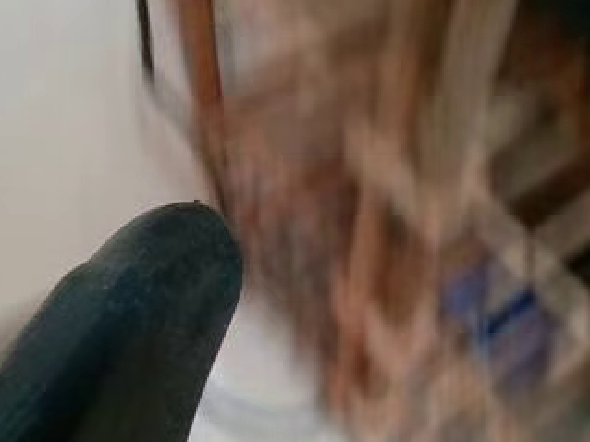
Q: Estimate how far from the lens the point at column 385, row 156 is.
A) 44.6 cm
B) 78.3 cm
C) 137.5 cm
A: A
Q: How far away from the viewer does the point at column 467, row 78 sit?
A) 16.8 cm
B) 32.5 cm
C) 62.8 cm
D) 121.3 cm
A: B
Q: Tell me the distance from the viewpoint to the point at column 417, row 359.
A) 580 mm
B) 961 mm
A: A
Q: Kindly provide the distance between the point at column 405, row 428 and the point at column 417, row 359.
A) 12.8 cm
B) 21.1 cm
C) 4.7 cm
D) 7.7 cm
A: B
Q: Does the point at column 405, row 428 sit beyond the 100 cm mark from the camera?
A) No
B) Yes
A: A
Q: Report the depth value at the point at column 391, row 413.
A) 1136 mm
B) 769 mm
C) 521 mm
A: B
